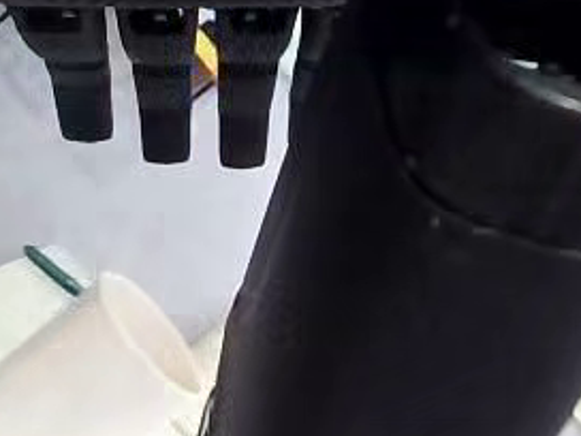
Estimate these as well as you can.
camera-to-spot at <287, 208> distance: 6.4cm
the spot at <280, 204> depth (from camera): 6.5cm
the spot at <404, 251> distance to camera: 5.6cm
the spot at <58, 405> camera depth: 30.5cm
